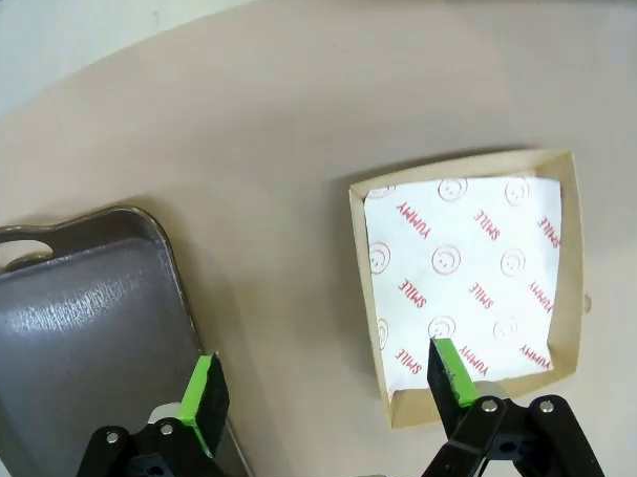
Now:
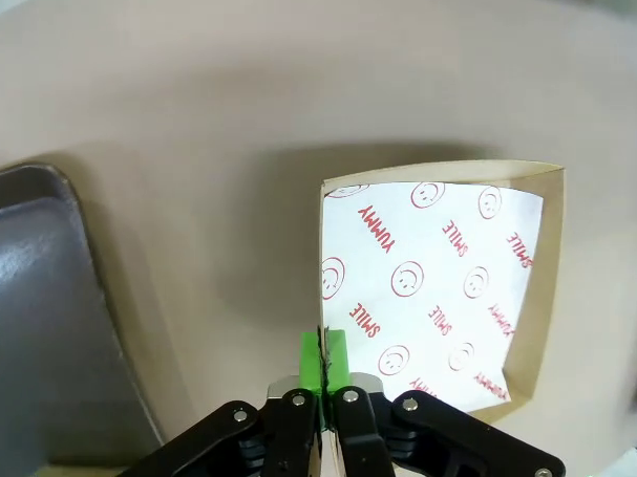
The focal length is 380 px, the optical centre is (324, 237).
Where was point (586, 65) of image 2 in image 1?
[624, 67]
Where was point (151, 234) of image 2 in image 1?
[236, 266]
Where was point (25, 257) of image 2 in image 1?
[113, 293]
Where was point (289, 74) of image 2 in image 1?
[352, 111]
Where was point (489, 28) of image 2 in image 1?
[529, 46]
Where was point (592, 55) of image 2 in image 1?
[629, 56]
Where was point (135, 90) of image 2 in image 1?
[212, 136]
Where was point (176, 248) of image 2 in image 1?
[261, 279]
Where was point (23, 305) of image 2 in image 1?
[111, 338]
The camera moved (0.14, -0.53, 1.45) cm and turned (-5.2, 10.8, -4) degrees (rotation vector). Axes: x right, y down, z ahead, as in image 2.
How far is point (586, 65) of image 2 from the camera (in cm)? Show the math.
Same point in image 1: (624, 67)
Lens distortion: too large to triangulate
Depth ≈ 20.7 cm
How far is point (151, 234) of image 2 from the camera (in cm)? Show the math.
Same point in image 1: (236, 266)
Lens distortion: too large to triangulate
Depth ≈ 18.8 cm
